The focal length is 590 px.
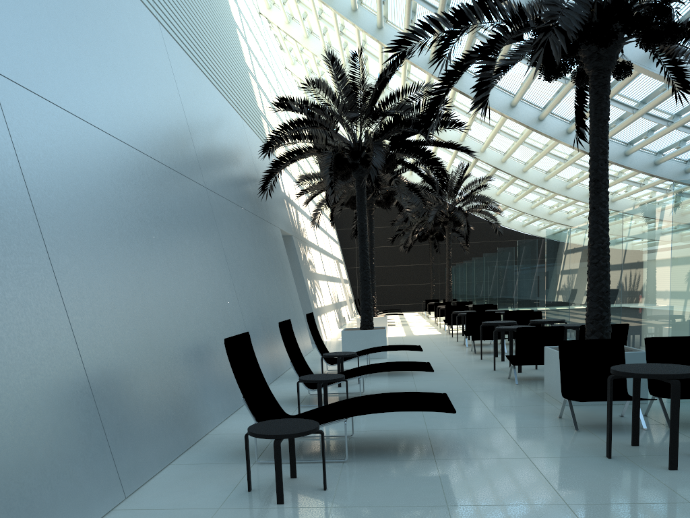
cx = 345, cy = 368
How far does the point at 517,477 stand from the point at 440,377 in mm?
5411

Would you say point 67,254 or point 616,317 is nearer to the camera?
point 67,254

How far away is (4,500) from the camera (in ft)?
10.8

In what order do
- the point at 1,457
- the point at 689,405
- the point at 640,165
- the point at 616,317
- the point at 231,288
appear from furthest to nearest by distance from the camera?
the point at 640,165, the point at 616,317, the point at 231,288, the point at 689,405, the point at 1,457

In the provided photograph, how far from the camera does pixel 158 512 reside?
4234mm

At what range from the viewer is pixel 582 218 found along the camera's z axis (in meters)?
30.1

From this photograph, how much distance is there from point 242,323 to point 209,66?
5.98 metres

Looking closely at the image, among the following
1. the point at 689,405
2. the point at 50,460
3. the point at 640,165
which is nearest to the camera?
the point at 50,460

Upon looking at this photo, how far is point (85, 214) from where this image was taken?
507cm

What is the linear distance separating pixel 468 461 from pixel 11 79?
15.6 feet

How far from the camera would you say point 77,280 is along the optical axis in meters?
4.66

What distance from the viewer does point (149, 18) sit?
27.6ft

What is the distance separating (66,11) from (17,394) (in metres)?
4.26

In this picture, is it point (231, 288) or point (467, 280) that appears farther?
point (467, 280)

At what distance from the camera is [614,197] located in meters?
23.8

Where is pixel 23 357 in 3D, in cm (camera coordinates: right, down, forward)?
(-206, -7, 377)

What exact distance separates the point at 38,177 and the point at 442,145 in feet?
33.3

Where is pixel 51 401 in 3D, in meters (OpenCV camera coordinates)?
(-1.97, 0.22, 3.94)

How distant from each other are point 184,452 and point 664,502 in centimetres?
420

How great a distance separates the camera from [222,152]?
10927 millimetres

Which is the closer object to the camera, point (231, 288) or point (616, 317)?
point (231, 288)

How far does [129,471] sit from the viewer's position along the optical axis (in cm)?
471

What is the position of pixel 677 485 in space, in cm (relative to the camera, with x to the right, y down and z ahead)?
(246, 87, 434)
